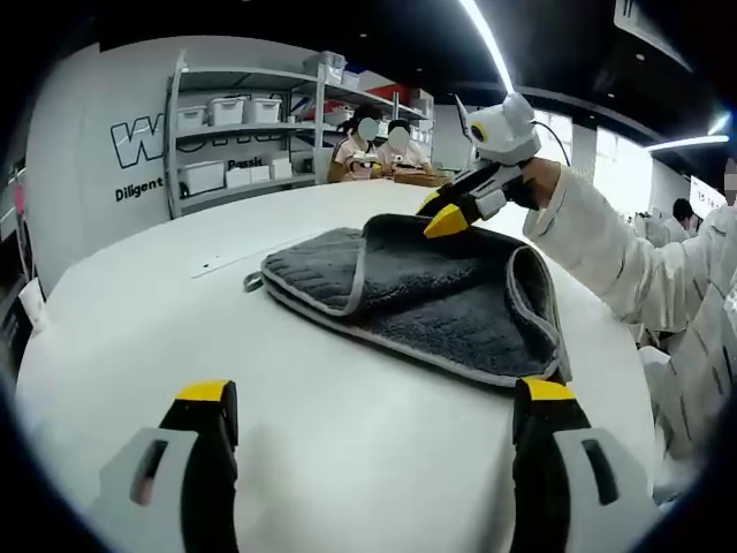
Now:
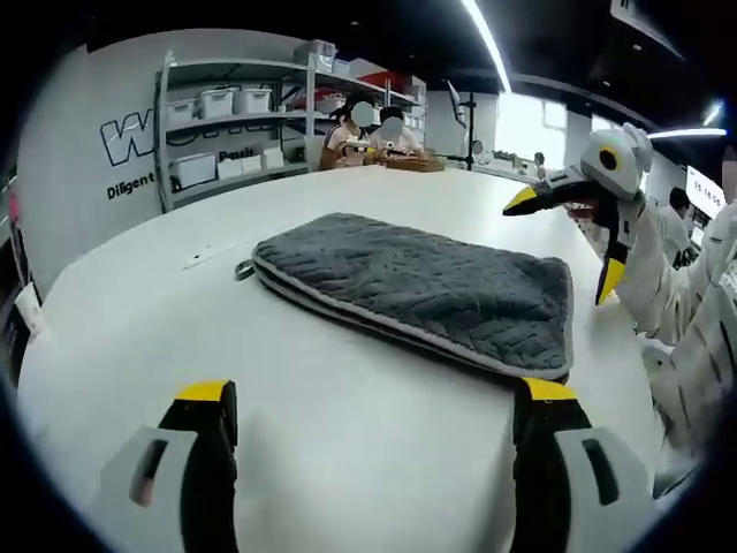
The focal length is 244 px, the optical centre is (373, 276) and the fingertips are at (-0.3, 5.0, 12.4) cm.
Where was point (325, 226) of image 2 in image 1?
[332, 241]
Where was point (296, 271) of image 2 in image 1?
[306, 286]
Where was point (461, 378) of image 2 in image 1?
[460, 387]
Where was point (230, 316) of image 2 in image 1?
[239, 327]
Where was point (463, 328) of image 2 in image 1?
[461, 341]
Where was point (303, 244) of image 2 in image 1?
[311, 259]
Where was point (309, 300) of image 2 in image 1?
[318, 314]
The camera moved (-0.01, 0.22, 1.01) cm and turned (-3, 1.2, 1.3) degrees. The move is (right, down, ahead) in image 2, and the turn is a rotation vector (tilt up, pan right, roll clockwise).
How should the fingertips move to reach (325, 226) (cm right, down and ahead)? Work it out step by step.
Same point in image 1: (332, 241)
Lens distortion: small
With the camera's turn undone = (332, 241) rotated by (3, -1.2, -1.3) degrees = (325, 229)
Shift in y = 229 - 226 = 3 px, too small to triangulate
Depth ≈ 32.8 cm
Right of the camera ≈ -6.6 cm
Down from the camera ≈ -7.0 cm
From the fingertips = (right, down, depth) - fingertips = (-6.6, -7.0, 32.8) - (-0.3, 5.0, 12.4) = (-6.3, -12.0, 20.4) cm
Between the fingers? no
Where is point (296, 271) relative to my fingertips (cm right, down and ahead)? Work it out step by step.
Same point in image 1: (306, 286)
Lens distortion: small
With the camera's turn undone = (306, 286) rotated by (3, -1.2, -1.3) degrees = (301, 275)
Shift in x = 301 - 296 = 5 px, too small to triangulate
Depth ≈ 22.2 cm
Right of the camera ≈ -7.2 cm
Down from the camera ≈ -0.5 cm
From the fingertips = (right, down, depth) - fingertips = (-7.2, -0.5, 22.2) - (-0.3, 5.0, 12.4) = (-6.9, -5.5, 9.8) cm
Between the fingers? no
